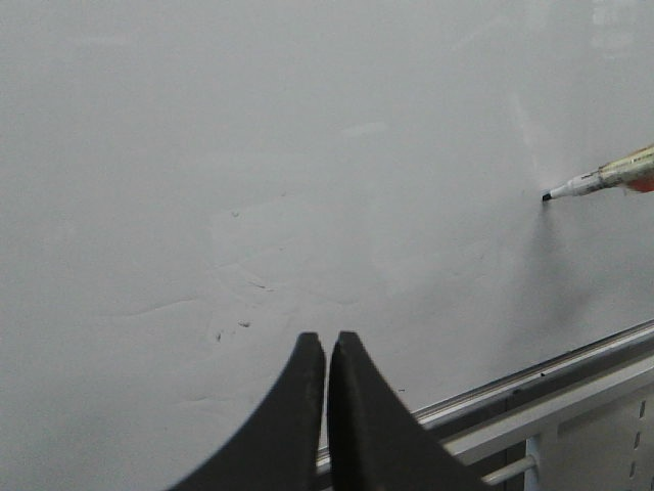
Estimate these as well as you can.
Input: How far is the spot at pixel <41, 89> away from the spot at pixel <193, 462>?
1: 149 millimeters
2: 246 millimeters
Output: 2
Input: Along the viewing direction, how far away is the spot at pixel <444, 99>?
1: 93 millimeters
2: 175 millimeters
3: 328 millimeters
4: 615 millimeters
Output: 3
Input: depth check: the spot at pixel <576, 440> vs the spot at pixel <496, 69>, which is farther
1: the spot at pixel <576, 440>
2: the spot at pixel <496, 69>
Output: 1
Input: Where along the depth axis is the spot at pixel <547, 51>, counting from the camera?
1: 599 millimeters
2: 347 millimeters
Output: 2
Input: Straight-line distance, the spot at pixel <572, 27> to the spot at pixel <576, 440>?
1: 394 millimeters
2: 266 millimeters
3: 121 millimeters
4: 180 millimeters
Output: 1
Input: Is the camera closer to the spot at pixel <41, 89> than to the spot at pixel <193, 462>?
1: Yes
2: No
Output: 1
